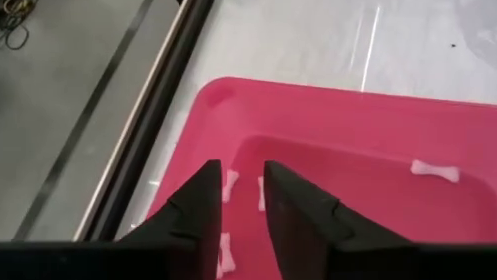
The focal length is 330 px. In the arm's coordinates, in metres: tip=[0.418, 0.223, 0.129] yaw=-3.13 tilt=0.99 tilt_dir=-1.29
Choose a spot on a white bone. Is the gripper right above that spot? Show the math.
White bone: at (447, 173)
Spot straight below the gripper: (302, 248)
Gap right in the picture ≈ 0.092 m
Gap up in the picture ≈ 0.035 m
Picture right, in the arm's axes = (cos(yaw), sin(yaw)) = (cos(-3.13), sin(-3.13)) = (-1.000, -0.012)
Picture up, in the arm's axes = (-sin(yaw), cos(yaw)) = (0.012, -1.000)
Move = gap right · picture right + gap up · picture up = 0.092 · (-1.000, -0.012) + 0.035 · (0.012, -1.000) = (-0.092, -0.036) m
Goal = tip + move = (0.418, 0.223) + (-0.092, -0.036) = (0.326, 0.187) m
Distance to move = √((-0.092)² + (-0.036)²) = 0.099 m
Lined up (within 0.02 m)? 0.099 ≥ 0.02, so no
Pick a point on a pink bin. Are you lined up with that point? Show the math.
Pink bin: at (347, 136)
Spot straight below the gripper: (302, 248)
Gap right in the picture ≈ 0.041 m
Gap up in the picture ≈ 0.061 m
Picture right, in the arm's axes = (cos(yaw), sin(yaw)) = (cos(-3.13), sin(-3.13)) = (-1.000, -0.012)
Picture up, in the arm's axes = (-sin(yaw), cos(yaw)) = (0.012, -1.000)
Move = gap right · picture right + gap up · picture up = 0.041 · (-1.000, -0.012) + 0.061 · (0.012, -1.000) = (-0.040, -0.061) m
Goal = tip + move = (0.418, 0.223) + (-0.040, -0.061) = (0.378, 0.162) m
Distance to move = √((-0.040)² + (-0.061)²) = 0.073 m
Lined up (within 0.02 m)? 0.073 ≥ 0.02, so no
